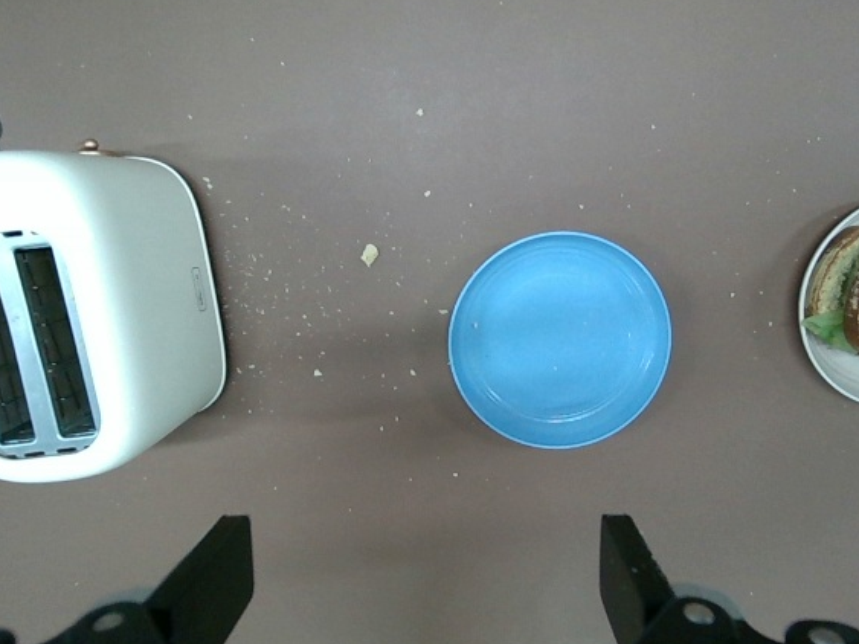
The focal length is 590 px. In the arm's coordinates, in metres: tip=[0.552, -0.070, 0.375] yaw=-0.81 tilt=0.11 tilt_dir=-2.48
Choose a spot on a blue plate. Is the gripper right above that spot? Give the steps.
Blue plate: at (560, 339)
Where the gripper would land: (458, 288)
Offset right in the picture ~ 0.092 m
Offset up in the picture ~ -0.049 m
Picture right, in the arm's axes = (cos(yaw), sin(yaw)) = (cos(-0.81), sin(-0.81)) = (0.689, -0.724)
Picture up, in the arm's axes = (-sin(yaw), cos(yaw)) = (0.724, 0.689)
Move = offset right * picture right + offset up * picture up = 0.092 * (0.689, -0.724) + (-0.049) * (0.724, 0.689) = (0.028, -0.100) m
New position = tip + move = (0.552, -0.070) + (0.028, -0.100) = (0.580, -0.170) m
Length of the move = sqrt(0.028**2 + (-0.100)**2) = 0.104 m
Lined up (within 0.02 m)? 0.104 >= 0.02, so no
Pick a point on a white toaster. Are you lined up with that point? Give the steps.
White toaster: at (81, 315)
Where the gripper would land: (458, 288)
Offset right in the picture ~ -0.239 m
Offset up in the picture ~ 0.016 m (measured in the arm's xy plane; from this camera angle, the point appears below the landing spot)
Picture right, in the arm's axes = (cos(yaw), sin(yaw)) = (cos(-0.81), sin(-0.81)) = (0.689, -0.724)
Picture up, in the arm's axes = (-sin(yaw), cos(yaw)) = (0.724, 0.689)
Move = offset right * picture right + offset up * picture up = -0.239 * (0.689, -0.724) + 0.016 * (0.724, 0.689) = (-0.153, 0.184) m
New position = tip + move = (0.552, -0.070) + (-0.153, 0.184) = (0.399, 0.114) m
Length of the move = sqrt((-0.153)**2 + 0.184**2) = 0.239 m
Lined up (within 0.02 m)? 0.239 >= 0.02, so no
